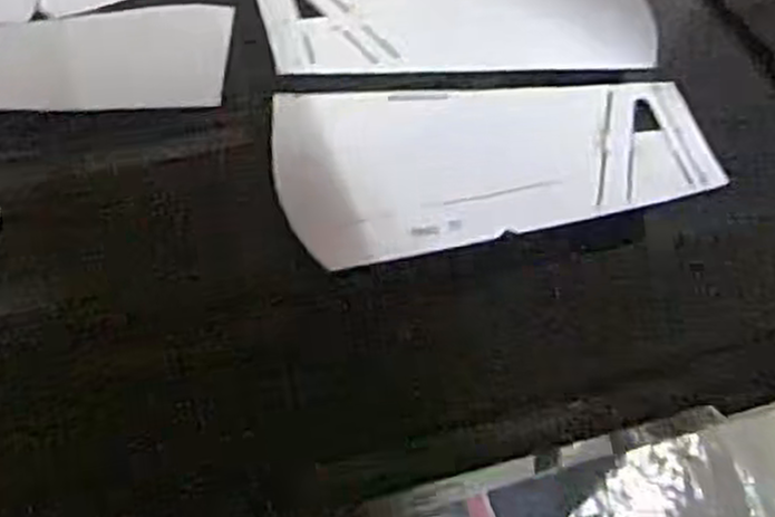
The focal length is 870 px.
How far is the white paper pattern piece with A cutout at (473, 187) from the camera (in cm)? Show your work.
Edge pixels: (273, 184), (726, 173)
Actual size: about 15.5 cm
Size in pixels = sqrt((726 - 273)^2 + (184 - 173)^2) = 453 px
Distance from the camera = focal length * actual size / size in pixels = 870 * 15.5 / 453 = 29.8 cm
